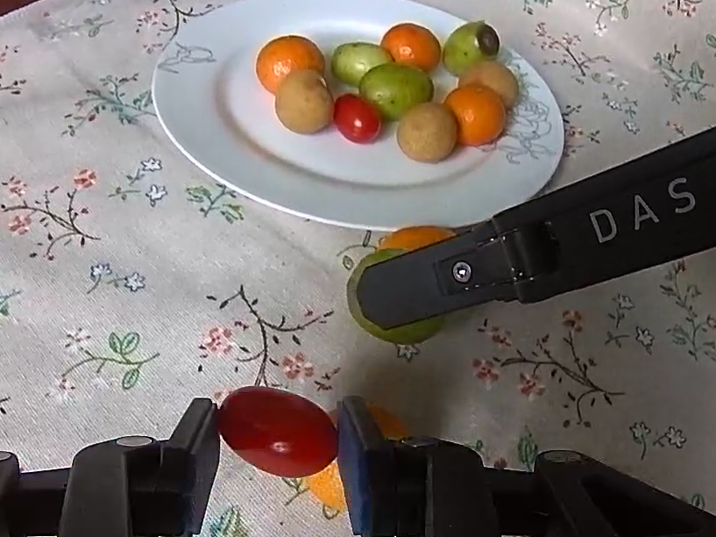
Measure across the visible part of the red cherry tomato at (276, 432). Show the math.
Real size ≈ 1.9 cm
Edges: (264, 471), (290, 393)
Apparent size = sqrt((290 - 264)^2 + (471 - 393)^2) = 82 px
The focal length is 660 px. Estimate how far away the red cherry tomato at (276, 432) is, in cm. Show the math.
Depth = focal length * real size / apparent size = 660 * 1.9 / 82 = 15.3 cm
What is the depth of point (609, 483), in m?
0.083
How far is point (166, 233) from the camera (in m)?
0.263
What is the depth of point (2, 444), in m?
0.200
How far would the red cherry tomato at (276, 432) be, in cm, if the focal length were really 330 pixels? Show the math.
Depth = focal length * real size / apparent size = 330 * 1.9 / 82 = 7.6 cm
